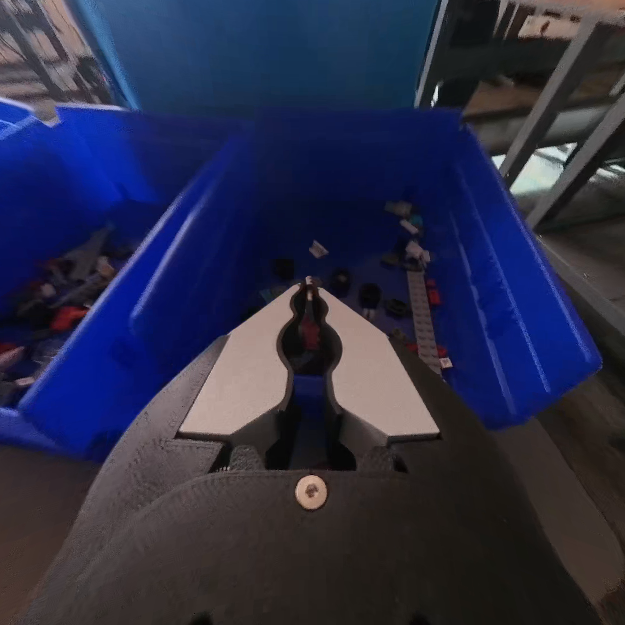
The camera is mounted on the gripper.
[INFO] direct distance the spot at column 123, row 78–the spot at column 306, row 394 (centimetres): 34.1
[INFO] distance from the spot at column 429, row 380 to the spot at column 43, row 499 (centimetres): 25.2
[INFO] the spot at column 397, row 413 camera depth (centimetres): 7.0
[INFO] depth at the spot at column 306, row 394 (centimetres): 15.7
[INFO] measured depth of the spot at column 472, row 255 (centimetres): 21.0
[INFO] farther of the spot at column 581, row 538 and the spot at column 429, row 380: spot at column 581, row 538
